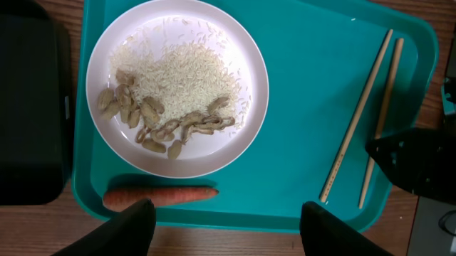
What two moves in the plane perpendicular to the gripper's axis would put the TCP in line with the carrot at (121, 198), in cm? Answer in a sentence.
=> Aligning the claw with the carrot at (121, 198) in gripper coordinates takes 11.7 centimeters left and 10.8 centimeters down.
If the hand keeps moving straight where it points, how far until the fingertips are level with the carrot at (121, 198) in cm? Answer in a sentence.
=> The axial distance from the jaws to the carrot is 12.3 centimeters.
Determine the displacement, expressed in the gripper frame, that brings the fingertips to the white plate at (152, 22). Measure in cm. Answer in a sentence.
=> The move that takes the tool tip to the white plate, in its own frame, is 7.6 centimeters left, 6.6 centimeters up and 18.3 centimeters forward.
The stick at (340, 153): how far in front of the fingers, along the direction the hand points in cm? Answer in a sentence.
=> The along-axis distance from the fingertips to the stick at (340, 153) works out to 19.4 centimeters.
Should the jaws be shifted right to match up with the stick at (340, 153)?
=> yes
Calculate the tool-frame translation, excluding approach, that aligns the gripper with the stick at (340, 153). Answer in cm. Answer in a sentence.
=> The alignment correction needed for the stick at (340, 153) in the gripper's own frame is 15.2 centimeters right and 9.5 centimeters down.
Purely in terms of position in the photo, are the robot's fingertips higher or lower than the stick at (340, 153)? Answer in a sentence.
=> In the photo, the robot's fingertips appear lower than the stick at (340, 153).
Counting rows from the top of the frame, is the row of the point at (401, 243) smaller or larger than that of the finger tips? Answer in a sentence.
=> The row number is larger for the point at (401, 243).
